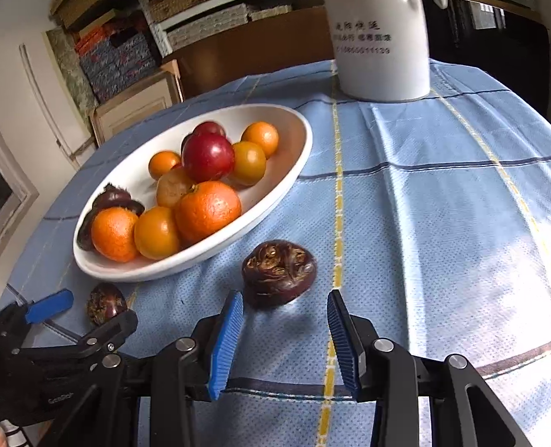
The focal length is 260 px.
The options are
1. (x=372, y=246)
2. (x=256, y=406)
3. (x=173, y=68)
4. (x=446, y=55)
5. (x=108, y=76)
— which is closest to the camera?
(x=256, y=406)

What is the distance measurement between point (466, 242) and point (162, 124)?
55.8 centimetres

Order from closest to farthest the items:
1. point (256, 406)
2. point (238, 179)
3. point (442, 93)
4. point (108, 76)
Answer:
1. point (256, 406)
2. point (238, 179)
3. point (442, 93)
4. point (108, 76)

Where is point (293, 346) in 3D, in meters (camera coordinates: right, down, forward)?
(0.009, 0.065, 0.124)

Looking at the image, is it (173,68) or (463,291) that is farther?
(173,68)

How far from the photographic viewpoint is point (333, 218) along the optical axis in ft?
0.581

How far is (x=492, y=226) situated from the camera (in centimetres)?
12.9

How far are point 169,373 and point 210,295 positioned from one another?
10.0 cm

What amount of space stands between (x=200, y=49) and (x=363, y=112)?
104.1 centimetres

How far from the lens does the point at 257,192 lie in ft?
0.675

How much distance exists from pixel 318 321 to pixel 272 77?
50.9 cm

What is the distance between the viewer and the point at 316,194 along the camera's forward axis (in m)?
0.199

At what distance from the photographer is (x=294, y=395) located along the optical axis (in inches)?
4.14

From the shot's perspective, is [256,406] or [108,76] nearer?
[256,406]

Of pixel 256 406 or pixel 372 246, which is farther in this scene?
pixel 372 246

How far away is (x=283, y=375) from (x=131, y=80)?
61.61 inches

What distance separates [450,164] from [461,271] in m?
0.108

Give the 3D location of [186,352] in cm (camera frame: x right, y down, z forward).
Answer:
(-2.9, 4.1, 7.1)

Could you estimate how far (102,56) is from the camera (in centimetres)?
98.3

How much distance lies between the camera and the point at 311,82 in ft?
1.311

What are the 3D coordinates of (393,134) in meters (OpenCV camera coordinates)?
(0.120, -0.093, 0.231)

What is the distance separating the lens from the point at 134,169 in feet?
0.968

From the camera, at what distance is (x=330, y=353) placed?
0.381 ft
